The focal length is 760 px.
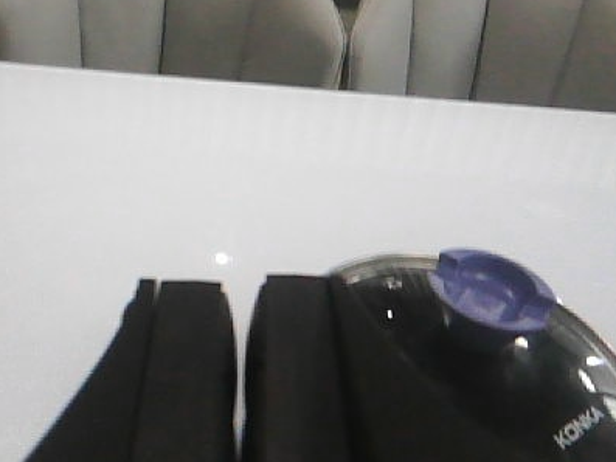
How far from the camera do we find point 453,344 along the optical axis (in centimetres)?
38.2

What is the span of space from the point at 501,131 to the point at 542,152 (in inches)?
2.15

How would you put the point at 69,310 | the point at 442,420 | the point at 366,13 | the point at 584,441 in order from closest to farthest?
the point at 442,420
the point at 584,441
the point at 69,310
the point at 366,13

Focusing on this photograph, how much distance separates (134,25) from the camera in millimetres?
1051

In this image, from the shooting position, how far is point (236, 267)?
1.891 feet

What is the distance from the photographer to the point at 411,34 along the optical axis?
1.13 metres

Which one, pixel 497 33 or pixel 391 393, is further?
pixel 497 33

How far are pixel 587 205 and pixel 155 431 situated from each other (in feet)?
2.41

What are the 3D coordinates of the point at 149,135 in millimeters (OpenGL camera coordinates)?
(-153, 92, -724)

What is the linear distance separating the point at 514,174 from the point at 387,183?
0.15 metres

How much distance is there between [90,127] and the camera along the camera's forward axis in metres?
0.71

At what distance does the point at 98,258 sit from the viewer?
0.55 metres

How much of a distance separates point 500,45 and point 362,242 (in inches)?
26.28

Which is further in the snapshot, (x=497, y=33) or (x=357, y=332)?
(x=497, y=33)

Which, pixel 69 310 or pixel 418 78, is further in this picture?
pixel 418 78

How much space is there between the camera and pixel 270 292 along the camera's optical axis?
0.11 meters

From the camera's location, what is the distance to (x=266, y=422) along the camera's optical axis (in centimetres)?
8.8

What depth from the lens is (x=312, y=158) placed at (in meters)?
0.74

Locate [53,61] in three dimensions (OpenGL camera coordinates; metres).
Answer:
(-0.338, 0.225, -0.981)

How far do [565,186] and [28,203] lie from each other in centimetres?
51.4

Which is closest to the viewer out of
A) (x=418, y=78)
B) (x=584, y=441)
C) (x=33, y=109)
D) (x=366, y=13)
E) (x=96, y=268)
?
(x=584, y=441)

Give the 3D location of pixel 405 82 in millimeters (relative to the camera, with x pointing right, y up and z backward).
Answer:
(147, 223, -1154)

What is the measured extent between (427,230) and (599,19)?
648 millimetres
